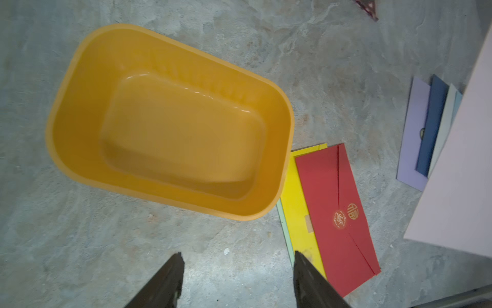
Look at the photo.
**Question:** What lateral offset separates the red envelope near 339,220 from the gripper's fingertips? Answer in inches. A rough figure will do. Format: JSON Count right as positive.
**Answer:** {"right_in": 7}

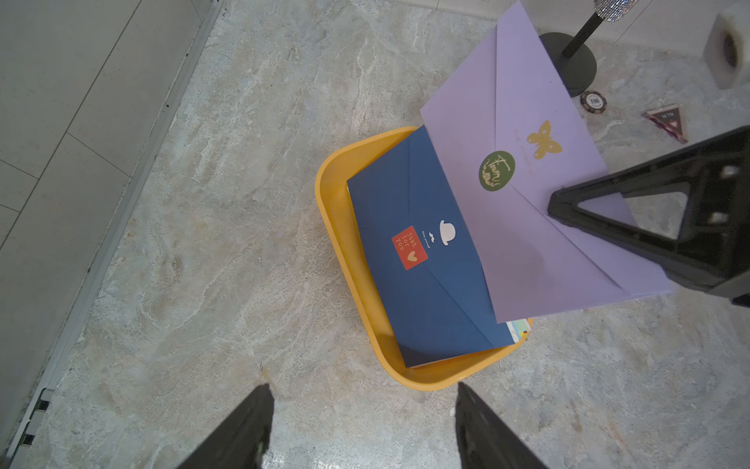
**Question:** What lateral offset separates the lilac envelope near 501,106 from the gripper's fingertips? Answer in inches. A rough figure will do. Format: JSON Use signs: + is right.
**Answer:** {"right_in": 4}

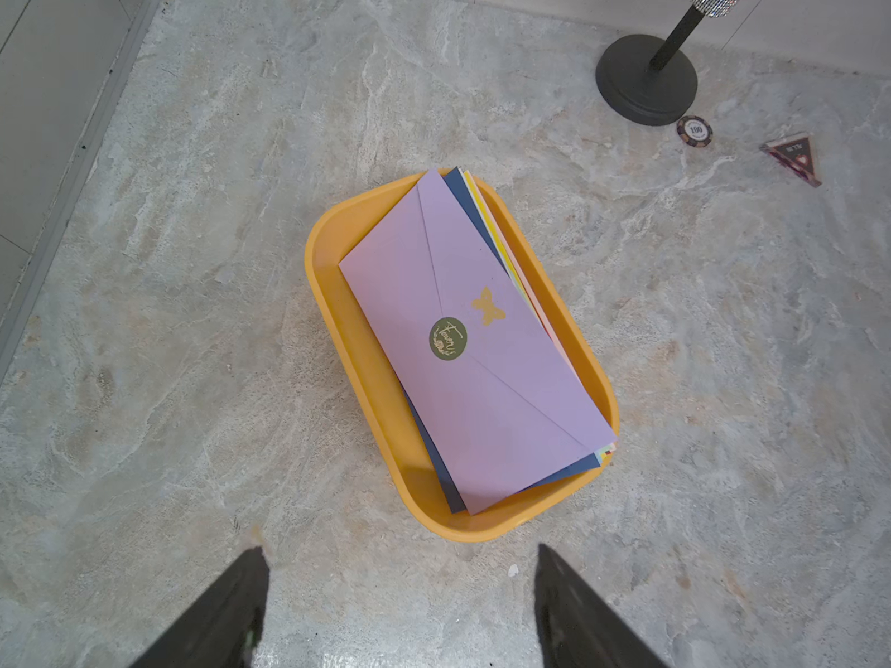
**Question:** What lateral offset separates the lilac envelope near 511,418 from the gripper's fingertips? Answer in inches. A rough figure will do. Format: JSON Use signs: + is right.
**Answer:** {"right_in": 3}

